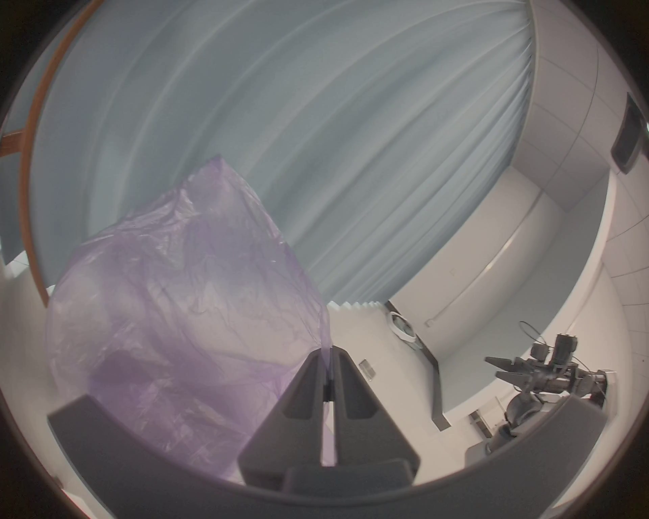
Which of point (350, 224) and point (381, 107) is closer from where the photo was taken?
point (381, 107)

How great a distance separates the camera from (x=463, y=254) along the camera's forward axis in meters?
1.686

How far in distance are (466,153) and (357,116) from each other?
78.0 centimetres

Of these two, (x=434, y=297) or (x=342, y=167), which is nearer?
(x=342, y=167)

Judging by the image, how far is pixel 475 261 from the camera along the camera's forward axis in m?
1.634

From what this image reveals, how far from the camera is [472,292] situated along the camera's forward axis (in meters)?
1.652

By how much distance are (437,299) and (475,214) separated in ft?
3.593

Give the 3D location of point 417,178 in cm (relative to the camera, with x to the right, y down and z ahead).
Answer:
(38.3, -33.8, 63.3)

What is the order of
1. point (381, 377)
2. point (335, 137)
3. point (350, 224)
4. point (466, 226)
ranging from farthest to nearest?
point (466, 226)
point (381, 377)
point (350, 224)
point (335, 137)

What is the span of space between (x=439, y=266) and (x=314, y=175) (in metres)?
1.946

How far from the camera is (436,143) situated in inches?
20.88

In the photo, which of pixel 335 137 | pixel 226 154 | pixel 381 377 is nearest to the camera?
pixel 226 154

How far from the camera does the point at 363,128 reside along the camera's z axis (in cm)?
35.9

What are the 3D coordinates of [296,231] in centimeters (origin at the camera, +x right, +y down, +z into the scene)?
(-8.1, -7.9, 48.1)

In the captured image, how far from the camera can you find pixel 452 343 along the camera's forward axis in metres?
1.726

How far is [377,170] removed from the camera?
529 mm

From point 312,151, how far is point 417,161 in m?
0.432

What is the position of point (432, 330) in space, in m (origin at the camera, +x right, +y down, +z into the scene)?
(1.290, 0.854, 1.821)

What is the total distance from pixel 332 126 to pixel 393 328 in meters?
1.768

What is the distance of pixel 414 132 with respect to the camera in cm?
45.5

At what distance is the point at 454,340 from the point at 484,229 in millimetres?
1370

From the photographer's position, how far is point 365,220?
0.675 metres
